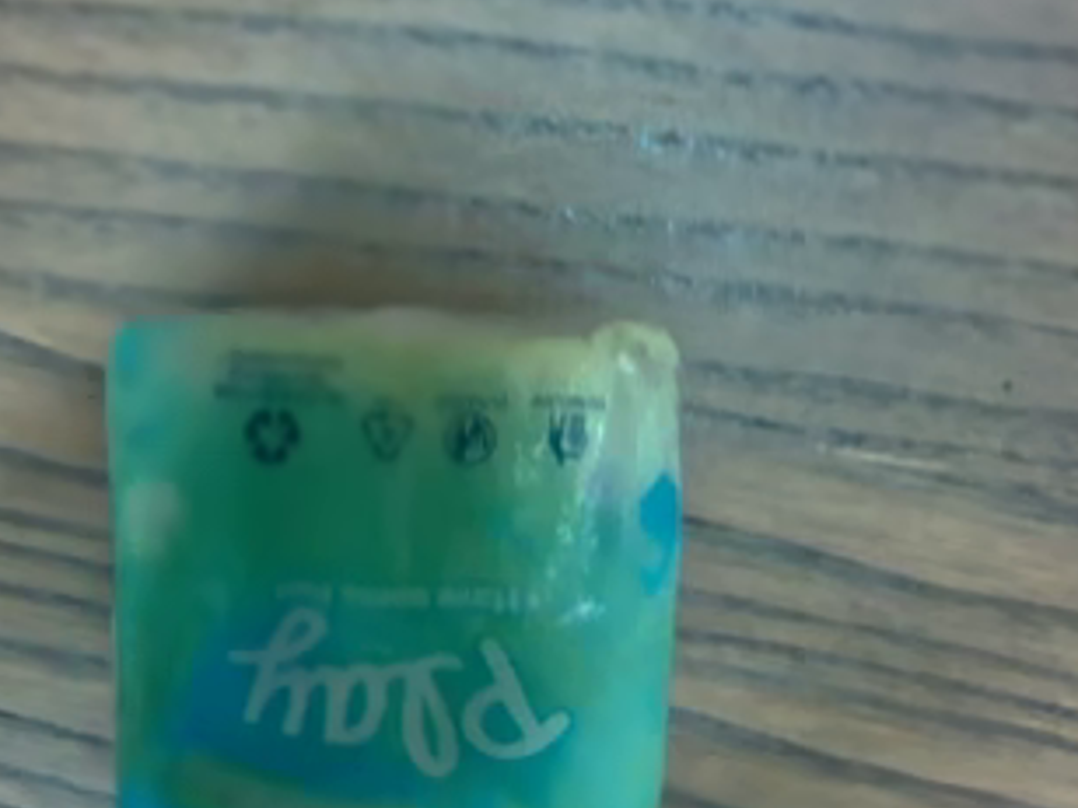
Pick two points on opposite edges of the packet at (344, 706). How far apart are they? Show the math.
Actual size ≈ 4.8 cm
Endpoints: (120, 706), (663, 706)
Size in pixels = 663 - 120 = 543 px
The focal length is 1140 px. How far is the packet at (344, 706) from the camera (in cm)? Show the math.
Depth = focal length × actual size / size in pixels = 1140 × 4.8 / 543 = 10.1 cm
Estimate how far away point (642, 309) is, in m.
0.125
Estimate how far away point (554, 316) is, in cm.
12.5
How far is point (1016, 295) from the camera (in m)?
0.126
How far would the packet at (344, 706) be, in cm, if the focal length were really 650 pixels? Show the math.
Depth = focal length × actual size / size in pixels = 650 × 4.8 / 543 = 5.7 cm
